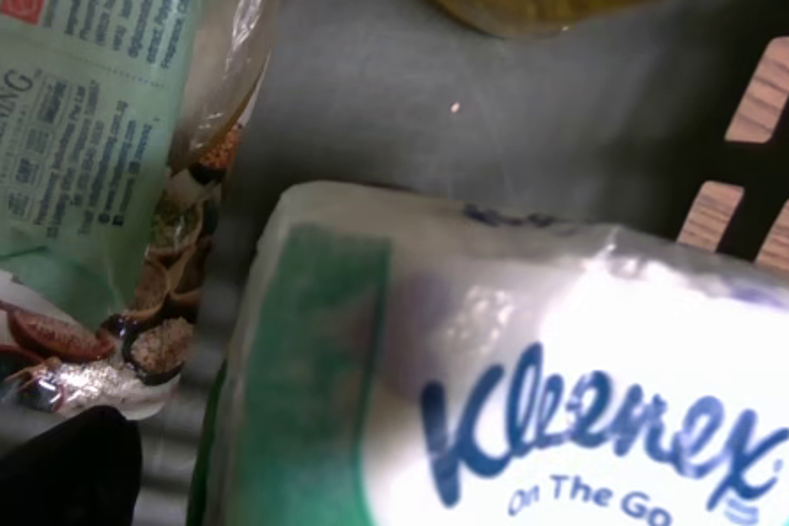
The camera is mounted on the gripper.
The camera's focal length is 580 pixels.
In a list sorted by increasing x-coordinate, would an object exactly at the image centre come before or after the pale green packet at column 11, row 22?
after
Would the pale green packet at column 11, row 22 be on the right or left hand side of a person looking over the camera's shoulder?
left
